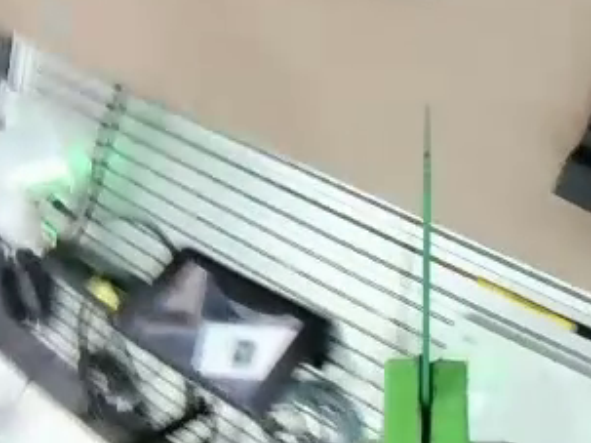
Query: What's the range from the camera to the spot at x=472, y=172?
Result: approx. 533 mm
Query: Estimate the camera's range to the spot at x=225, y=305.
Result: approx. 854 mm
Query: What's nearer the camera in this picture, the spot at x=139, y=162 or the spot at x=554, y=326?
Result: the spot at x=554, y=326
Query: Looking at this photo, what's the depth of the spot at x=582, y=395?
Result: approx. 644 mm
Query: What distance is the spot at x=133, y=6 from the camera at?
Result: approx. 700 mm
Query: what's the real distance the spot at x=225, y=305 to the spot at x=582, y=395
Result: approx. 433 mm
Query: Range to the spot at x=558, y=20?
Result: approx. 469 mm
